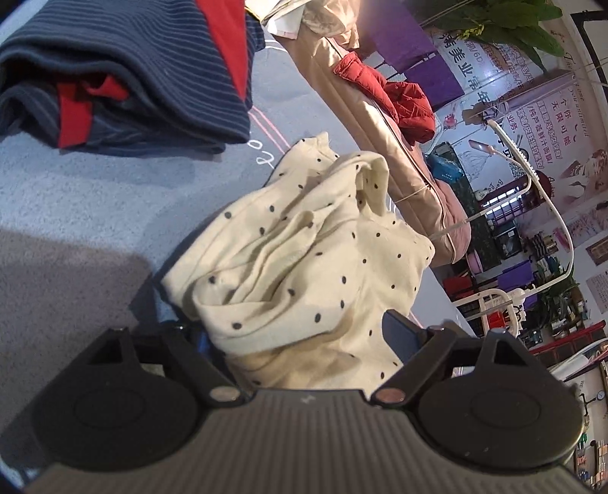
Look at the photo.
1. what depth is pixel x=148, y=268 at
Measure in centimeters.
10.6 centimeters
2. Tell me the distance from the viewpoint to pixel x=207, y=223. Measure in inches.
5.5 inches
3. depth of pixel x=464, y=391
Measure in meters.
0.055 meters
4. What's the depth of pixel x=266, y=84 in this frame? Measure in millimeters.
248 millimeters
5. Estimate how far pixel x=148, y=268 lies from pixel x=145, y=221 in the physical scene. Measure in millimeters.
22 millimeters
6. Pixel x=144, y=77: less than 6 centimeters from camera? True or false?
false
